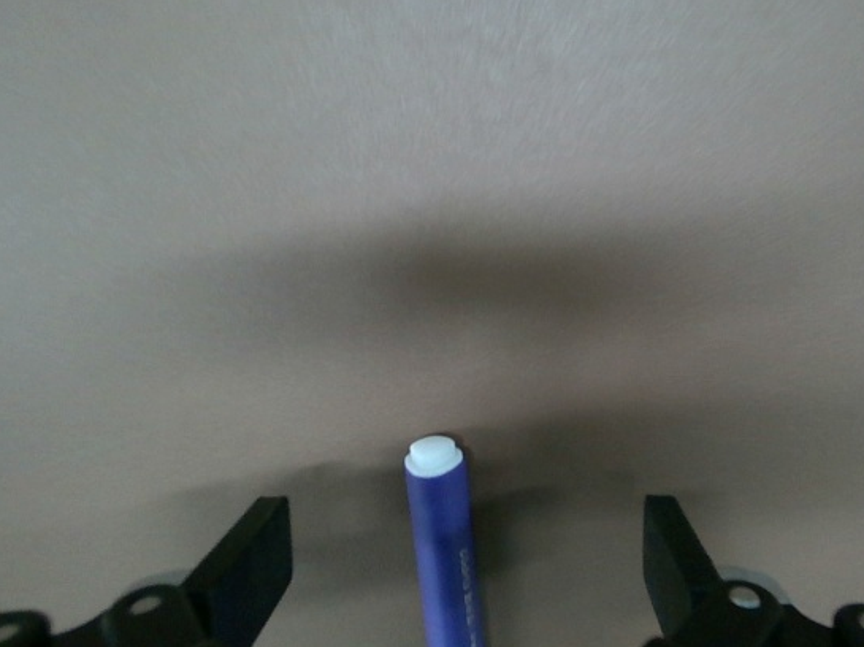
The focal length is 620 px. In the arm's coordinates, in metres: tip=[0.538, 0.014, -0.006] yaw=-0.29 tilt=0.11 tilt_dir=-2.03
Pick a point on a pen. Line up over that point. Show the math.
Pen: pixel (441, 549)
Spot straight below the gripper: (467, 512)
Error right in the picture: about -0.006 m
Error up in the picture: about -0.004 m
Picture right, in the arm's axes = (cos(yaw), sin(yaw)) = (cos(-0.29), sin(-0.29)) = (0.958, -0.286)
Picture up, in the arm's axes = (-sin(yaw), cos(yaw)) = (0.286, 0.958)
Move = error right * picture right + error up * picture up = -0.006 * (0.958, -0.286) + (-0.004) * (0.286, 0.958) = (-0.007, -0.002) m
Target = tip + move = (0.538, 0.014) + (-0.007, -0.002) = (0.531, 0.012) m
Distance to move = sqrt((-0.007)^2 + (-0.002)^2) = 0.007 m
Lined up to begin with (within 0.02 m)? 0.007 < 0.02, so yes
